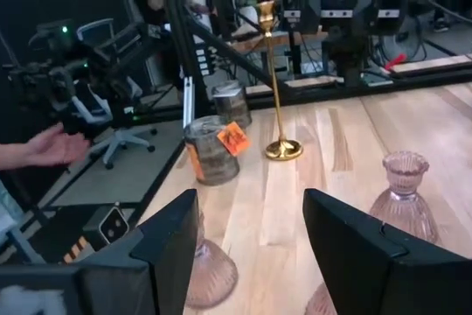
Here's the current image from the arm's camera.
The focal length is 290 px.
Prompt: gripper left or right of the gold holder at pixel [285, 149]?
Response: left

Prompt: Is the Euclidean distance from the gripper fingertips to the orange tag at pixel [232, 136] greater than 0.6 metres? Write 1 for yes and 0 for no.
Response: 0

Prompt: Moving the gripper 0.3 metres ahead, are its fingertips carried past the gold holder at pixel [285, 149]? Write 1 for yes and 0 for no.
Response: 0

